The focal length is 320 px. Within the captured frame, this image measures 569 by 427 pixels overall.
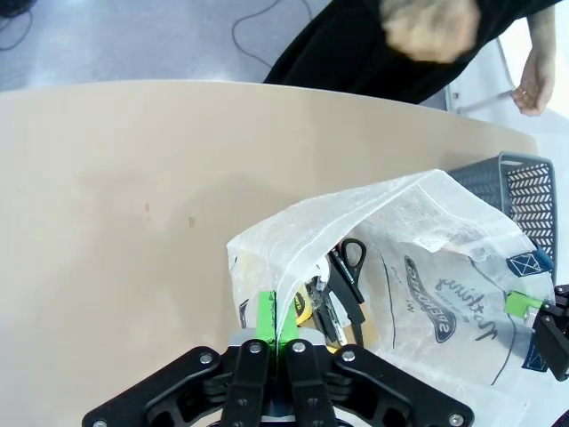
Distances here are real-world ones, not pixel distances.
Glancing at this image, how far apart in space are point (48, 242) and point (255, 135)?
0.314 m

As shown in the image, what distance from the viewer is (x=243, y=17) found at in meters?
1.359

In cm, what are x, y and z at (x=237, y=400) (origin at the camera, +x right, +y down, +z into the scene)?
(-1.1, 4.9, 7.8)

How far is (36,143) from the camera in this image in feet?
1.103

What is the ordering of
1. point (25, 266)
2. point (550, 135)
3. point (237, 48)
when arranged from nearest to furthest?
point (25, 266) < point (550, 135) < point (237, 48)

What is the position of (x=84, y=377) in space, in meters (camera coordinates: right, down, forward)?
(-0.259, 0.210, 0.342)

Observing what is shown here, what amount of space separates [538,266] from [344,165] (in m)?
0.328

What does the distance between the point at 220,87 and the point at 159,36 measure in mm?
1144

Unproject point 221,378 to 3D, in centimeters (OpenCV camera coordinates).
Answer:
(-1.8, 5.2, 9.6)

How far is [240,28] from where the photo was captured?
4.442 ft

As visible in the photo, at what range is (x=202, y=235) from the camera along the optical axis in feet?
1.329

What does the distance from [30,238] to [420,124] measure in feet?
2.118

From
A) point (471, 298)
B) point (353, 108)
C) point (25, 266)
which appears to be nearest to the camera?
point (471, 298)

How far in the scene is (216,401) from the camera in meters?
0.099

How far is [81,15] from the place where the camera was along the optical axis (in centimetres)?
112.2

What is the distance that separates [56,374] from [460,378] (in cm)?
48.4

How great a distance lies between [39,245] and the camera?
1.100 ft

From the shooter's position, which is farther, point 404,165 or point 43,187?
point 404,165

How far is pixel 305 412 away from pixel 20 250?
425 mm

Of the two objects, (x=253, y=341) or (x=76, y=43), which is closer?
(x=253, y=341)

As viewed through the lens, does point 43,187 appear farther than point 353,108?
No

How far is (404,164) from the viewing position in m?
0.515

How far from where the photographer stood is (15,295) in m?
0.319
